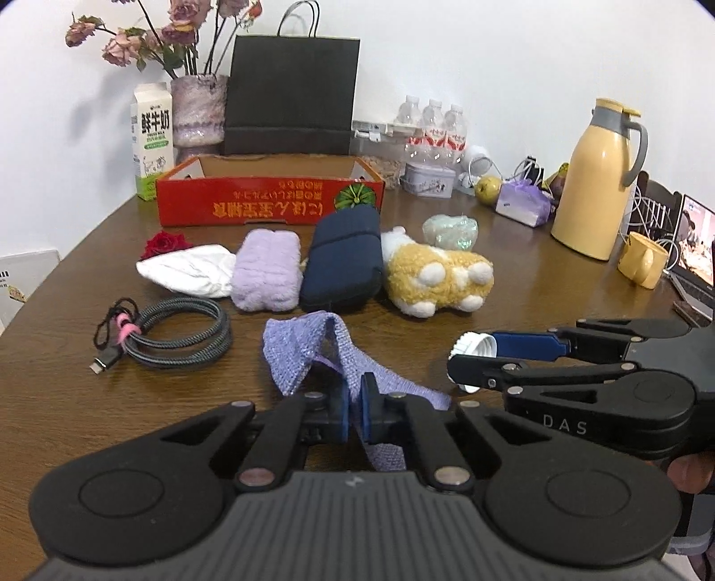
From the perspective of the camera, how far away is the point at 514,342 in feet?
0.678

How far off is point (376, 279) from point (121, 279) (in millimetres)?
273

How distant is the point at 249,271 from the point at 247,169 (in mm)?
436

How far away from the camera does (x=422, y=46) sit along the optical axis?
632mm

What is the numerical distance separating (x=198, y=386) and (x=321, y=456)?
0.312 ft

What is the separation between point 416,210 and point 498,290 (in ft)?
0.958

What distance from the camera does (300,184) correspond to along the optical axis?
1.397ft

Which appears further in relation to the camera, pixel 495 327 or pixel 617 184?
pixel 617 184

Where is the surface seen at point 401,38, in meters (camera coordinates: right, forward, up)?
(0.109, 0.613, 0.620)

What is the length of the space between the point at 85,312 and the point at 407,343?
302mm

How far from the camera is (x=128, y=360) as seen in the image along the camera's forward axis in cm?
20.4

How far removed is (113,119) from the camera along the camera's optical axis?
21.67 inches

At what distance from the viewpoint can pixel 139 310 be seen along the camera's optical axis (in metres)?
0.258

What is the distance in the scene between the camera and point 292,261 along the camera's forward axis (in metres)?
0.284

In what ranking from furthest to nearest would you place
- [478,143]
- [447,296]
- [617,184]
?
[478,143], [617,184], [447,296]

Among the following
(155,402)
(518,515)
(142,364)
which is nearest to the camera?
(518,515)

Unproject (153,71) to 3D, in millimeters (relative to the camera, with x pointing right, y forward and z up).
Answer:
(-463, 525, 518)

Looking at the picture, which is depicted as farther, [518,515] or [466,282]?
[466,282]

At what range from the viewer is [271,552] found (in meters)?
0.039

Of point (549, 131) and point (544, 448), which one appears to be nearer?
point (544, 448)

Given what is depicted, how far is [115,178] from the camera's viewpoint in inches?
24.74

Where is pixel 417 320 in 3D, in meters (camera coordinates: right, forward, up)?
(0.054, 0.291, -0.019)

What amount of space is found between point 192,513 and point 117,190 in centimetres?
88.1
